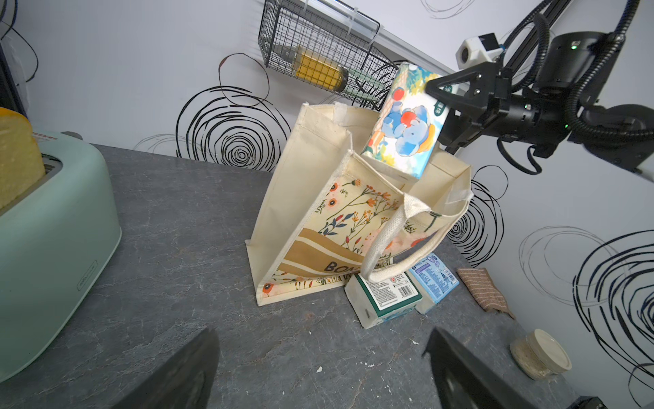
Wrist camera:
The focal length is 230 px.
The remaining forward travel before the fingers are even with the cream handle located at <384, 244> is 0.20 meters.
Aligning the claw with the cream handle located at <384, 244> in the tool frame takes 0.08 meters right and 0.10 meters down.
